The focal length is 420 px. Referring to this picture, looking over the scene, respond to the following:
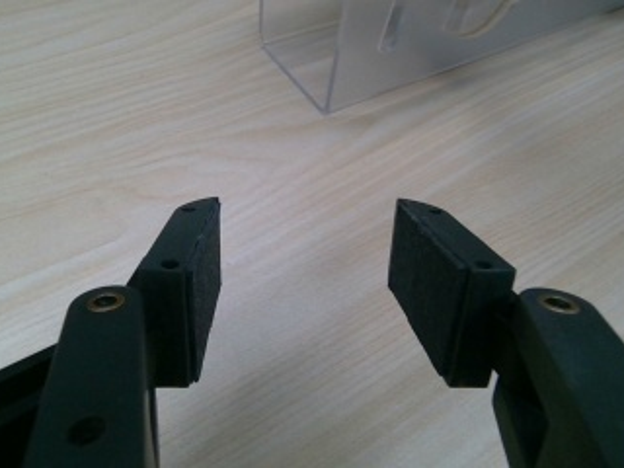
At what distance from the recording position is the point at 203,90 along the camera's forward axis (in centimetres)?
20.6

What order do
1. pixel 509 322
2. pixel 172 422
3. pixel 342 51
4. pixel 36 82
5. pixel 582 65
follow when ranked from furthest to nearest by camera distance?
pixel 582 65 → pixel 36 82 → pixel 342 51 → pixel 172 422 → pixel 509 322

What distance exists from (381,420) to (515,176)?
0.128 metres

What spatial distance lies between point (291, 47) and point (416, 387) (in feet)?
0.595

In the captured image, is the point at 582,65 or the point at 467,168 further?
the point at 582,65

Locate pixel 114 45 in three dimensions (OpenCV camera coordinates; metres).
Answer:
(-0.106, -0.101, 0.218)

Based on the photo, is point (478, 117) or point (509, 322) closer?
point (509, 322)

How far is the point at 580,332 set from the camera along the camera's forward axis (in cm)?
6.5

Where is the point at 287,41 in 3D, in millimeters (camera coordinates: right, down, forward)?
(-14, -106, 232)

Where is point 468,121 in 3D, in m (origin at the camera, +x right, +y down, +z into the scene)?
(0.077, -0.056, 0.217)

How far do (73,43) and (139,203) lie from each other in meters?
0.118

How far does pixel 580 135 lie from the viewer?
0.221 m

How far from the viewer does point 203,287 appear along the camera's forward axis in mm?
87

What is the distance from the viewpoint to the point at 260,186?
0.581ft

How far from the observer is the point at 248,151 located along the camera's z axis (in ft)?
0.615

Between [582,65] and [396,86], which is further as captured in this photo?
[582,65]

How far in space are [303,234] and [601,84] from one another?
202 millimetres

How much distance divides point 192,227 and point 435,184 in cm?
12.9

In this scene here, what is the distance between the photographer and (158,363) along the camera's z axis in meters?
0.081

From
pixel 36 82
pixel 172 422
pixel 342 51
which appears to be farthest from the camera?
pixel 36 82

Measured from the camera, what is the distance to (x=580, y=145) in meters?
0.217

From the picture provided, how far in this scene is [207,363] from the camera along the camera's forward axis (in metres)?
0.134

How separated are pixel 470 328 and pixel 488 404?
3.06 inches
